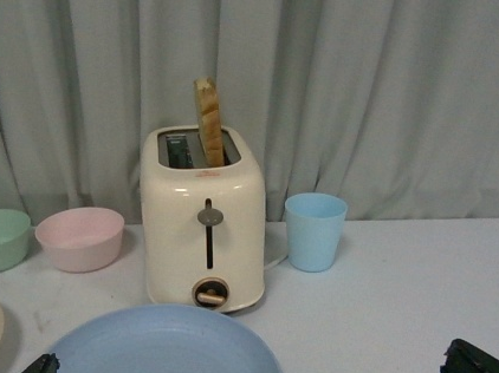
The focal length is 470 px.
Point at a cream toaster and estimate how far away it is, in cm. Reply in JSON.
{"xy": [205, 213], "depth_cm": 44.5}
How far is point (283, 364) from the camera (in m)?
0.465
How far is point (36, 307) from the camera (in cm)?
55.6
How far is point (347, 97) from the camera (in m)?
0.606
